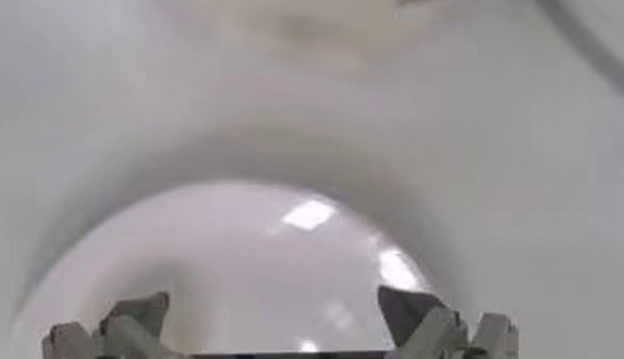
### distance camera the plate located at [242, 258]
about 39.4 centimeters

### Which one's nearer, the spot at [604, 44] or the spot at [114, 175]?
the spot at [114, 175]

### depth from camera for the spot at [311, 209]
about 39.4 centimeters

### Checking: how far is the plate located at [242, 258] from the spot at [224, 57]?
about 14.7 centimeters

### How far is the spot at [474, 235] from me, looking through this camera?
about 43.9 centimeters

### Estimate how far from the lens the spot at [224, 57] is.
about 41.7 centimeters

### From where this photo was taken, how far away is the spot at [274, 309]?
about 39.8 centimeters

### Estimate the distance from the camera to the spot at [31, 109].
about 38.8 centimeters

